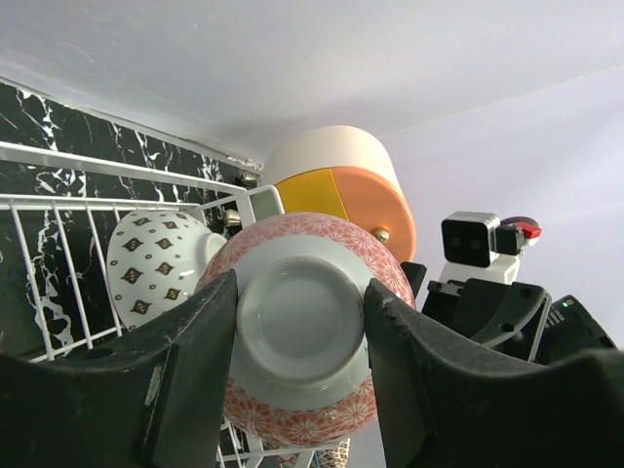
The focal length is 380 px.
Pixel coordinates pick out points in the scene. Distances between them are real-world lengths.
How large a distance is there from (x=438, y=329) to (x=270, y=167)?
509mm

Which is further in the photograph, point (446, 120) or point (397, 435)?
point (446, 120)

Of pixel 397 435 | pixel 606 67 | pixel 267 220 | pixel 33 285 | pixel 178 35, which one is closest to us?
pixel 397 435

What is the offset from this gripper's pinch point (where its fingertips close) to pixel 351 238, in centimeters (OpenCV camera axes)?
(2.2, -1.8, 2.0)

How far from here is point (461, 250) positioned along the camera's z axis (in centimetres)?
32.1

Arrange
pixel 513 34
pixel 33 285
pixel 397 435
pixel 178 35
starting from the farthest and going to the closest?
pixel 513 34
pixel 178 35
pixel 33 285
pixel 397 435

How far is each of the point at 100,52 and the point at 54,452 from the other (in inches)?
13.39

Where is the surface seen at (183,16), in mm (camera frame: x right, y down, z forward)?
(-96, -175, 301)

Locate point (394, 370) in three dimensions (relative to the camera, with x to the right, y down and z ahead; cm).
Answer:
(2.3, 3.4, 9.9)

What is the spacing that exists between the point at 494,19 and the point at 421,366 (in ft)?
1.707

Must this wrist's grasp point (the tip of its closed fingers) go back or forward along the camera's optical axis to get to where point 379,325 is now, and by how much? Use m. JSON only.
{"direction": "back", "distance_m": 0.032}

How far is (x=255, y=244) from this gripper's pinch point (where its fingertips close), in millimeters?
29

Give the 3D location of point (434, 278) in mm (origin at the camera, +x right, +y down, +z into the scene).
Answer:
(263, 85, 776)

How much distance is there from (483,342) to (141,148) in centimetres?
37.4

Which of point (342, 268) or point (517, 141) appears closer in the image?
point (342, 268)

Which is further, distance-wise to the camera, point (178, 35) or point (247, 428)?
point (178, 35)

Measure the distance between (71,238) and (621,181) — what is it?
84.6cm

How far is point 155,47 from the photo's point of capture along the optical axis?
1.068ft

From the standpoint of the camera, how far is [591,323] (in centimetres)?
30.0

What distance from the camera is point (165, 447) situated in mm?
75

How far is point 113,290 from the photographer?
0.838 ft

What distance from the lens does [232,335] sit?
13.9cm

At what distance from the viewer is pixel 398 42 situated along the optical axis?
1.488 feet

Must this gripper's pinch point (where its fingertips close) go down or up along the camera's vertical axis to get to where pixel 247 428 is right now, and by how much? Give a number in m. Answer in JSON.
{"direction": "down", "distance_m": 0.059}

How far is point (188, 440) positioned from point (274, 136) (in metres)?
0.610

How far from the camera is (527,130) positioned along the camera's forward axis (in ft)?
2.380

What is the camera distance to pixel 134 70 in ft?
1.127
